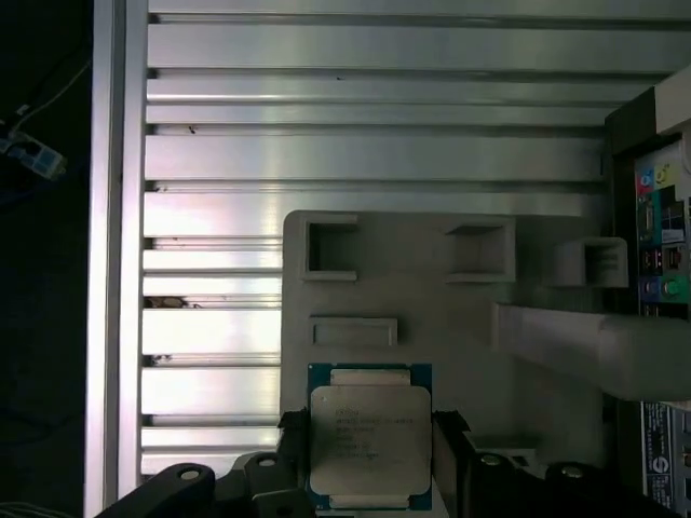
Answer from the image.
The range from the camera to the grey moulded plastic tray at (432, 309) is 28.6 centimeters.
In camera coordinates, the small flat square silver-topped cpu at (370, 437) has a depth of 14.5 centimeters.
Between pixel (42, 440) and pixel (363, 251), the one closer to the camera is pixel (363, 251).
The camera is separated from pixel (31, 315) by 107.5 centimeters.
Looking through the camera, pixel (40, 363) is about 107.3 centimeters away.
From where the picture was taken, pixel (417, 76) is about 30.1 centimeters away.
